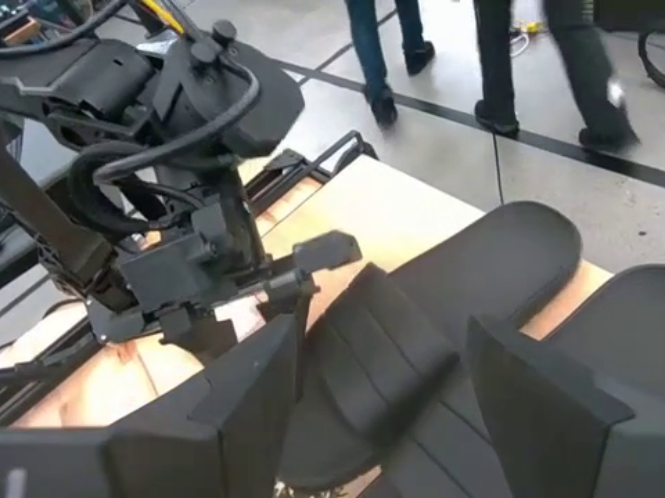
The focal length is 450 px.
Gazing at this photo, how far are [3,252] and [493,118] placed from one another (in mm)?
1736

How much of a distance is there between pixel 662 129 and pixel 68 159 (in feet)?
6.21

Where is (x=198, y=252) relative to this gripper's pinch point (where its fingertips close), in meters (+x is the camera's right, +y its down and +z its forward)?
(-0.087, -0.017, 0.140)

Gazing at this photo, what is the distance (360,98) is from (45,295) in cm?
212.4

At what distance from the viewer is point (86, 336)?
28.55 inches

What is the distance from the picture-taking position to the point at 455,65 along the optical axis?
2402mm

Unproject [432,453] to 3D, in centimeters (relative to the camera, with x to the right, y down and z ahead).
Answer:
(5.3, 10.8, 23.3)

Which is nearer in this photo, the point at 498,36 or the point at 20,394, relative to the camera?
the point at 20,394

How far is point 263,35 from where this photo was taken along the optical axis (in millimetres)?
3746

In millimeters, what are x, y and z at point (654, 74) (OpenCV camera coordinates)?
(1293, -702, 1740)

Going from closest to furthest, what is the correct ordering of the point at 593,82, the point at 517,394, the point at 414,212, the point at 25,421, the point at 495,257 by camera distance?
the point at 517,394 < the point at 495,257 < the point at 414,212 < the point at 25,421 < the point at 593,82

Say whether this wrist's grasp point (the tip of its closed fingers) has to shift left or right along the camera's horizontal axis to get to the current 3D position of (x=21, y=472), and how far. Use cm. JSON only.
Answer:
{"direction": "left", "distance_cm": 3.8}

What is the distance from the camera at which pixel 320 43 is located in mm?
3202

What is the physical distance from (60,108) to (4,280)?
827mm

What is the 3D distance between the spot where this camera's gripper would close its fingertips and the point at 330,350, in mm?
204

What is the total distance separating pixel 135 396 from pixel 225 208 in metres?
0.46

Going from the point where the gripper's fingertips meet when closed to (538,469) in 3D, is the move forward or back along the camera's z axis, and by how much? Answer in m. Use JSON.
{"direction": "back", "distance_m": 0.034}

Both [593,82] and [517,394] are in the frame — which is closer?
[517,394]

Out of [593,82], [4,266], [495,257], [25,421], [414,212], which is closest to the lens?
[495,257]

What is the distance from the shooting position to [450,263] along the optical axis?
0.34 metres

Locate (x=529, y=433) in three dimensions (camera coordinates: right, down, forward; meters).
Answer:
(0.035, 0.032, 0.077)

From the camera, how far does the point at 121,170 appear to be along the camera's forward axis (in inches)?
10.49

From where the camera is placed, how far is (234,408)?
0.06m

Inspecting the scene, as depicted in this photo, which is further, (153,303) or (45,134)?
(45,134)

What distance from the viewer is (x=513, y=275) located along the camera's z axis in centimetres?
31.3

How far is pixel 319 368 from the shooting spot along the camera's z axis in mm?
308

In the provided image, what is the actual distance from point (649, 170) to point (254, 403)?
184.4 centimetres
